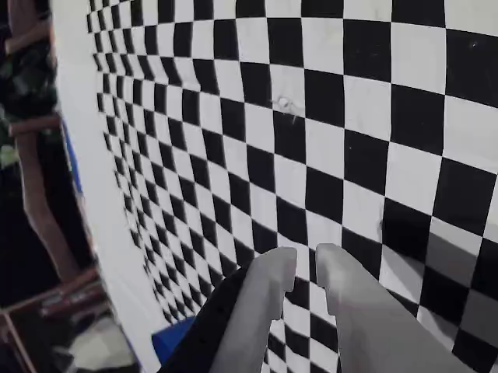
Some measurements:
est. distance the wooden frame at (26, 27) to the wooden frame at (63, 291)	50.3 centimetres
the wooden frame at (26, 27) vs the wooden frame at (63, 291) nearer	The wooden frame at (26, 27)
